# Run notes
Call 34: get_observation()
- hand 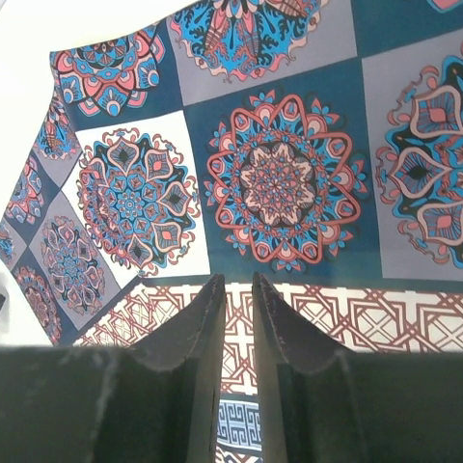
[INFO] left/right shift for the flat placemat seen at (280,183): right 2.4cm
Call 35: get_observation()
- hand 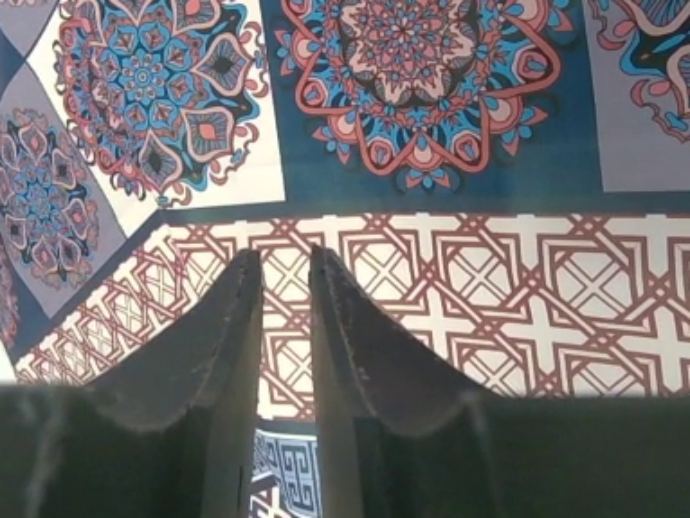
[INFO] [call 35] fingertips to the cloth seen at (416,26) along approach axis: 10.4cm
